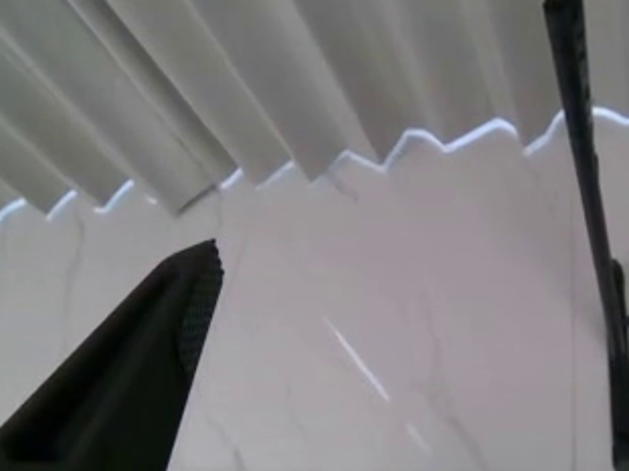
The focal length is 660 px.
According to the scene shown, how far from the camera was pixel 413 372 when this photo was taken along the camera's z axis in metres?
1.276

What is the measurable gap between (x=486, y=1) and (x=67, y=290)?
1.312 meters

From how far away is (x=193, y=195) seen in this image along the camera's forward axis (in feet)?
6.167

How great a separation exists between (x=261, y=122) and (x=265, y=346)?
55.7 centimetres

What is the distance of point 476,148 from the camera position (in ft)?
5.079

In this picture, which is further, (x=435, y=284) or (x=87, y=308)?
(x=87, y=308)

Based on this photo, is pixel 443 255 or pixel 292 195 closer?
pixel 443 255

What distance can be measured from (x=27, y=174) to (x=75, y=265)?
12.80 inches

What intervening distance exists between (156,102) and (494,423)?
1094mm

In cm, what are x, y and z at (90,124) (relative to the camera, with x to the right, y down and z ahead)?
(-53.6, -26.8, 172.8)

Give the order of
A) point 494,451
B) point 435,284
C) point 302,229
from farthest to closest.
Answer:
point 302,229 → point 435,284 → point 494,451

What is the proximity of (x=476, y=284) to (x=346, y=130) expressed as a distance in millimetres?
535

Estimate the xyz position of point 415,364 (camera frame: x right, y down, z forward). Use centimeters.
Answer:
(20.4, 25.8, 128.3)

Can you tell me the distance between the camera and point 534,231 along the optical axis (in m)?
1.340

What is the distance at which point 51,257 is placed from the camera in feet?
6.518

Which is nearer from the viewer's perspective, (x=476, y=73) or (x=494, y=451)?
(x=494, y=451)

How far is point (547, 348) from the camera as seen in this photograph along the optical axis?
1176 mm

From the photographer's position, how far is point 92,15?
4.967 ft

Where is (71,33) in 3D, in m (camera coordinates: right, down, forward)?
(-0.524, -0.444, 1.579)

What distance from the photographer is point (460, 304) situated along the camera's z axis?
131.9 centimetres

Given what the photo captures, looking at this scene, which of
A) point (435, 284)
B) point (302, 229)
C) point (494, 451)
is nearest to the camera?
point (494, 451)

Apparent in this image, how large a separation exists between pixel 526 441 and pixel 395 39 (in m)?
0.880

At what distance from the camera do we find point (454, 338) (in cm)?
128.1
